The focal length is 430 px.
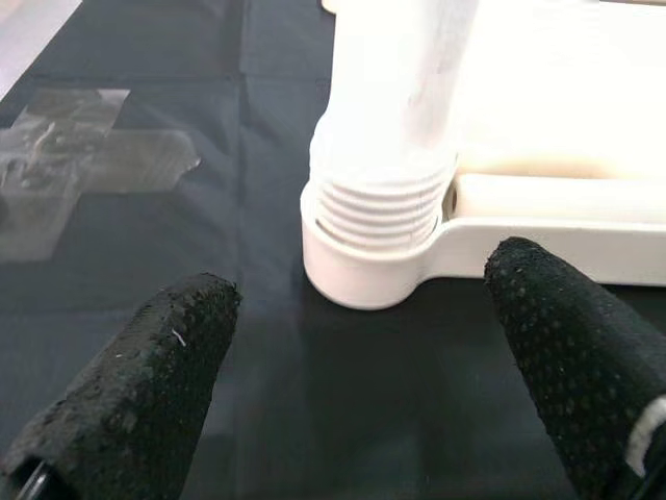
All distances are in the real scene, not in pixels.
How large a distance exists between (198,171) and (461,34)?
16.3cm

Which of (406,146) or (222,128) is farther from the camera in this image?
(222,128)

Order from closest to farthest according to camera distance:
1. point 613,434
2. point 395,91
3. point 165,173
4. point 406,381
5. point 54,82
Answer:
point 613,434
point 395,91
point 406,381
point 165,173
point 54,82

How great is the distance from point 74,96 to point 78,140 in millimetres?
51

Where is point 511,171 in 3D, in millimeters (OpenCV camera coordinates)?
(84, -42, 218)

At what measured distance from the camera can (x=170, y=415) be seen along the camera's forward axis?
0.07 m

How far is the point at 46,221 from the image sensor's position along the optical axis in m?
0.20

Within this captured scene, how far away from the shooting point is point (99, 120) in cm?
25.6

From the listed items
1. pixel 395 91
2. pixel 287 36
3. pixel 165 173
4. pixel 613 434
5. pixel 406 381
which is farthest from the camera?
pixel 287 36

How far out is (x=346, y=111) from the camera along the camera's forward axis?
0.14 meters

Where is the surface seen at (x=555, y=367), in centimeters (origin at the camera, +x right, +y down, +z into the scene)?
(3.6, 2.0, 7.5)

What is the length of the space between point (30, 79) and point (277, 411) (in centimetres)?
29.0

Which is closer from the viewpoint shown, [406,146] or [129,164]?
[406,146]

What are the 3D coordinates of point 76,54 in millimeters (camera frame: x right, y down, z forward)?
(-201, -148, 306)

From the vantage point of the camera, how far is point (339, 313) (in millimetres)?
185

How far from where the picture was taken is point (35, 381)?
0.15 m

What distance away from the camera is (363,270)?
0.17m

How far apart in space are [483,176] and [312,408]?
0.443ft

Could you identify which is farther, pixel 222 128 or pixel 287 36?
pixel 287 36

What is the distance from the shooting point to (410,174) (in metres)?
0.14

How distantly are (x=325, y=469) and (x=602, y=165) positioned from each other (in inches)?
7.84

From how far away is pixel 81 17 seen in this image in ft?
1.14

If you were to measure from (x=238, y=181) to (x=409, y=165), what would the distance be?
12.0 centimetres
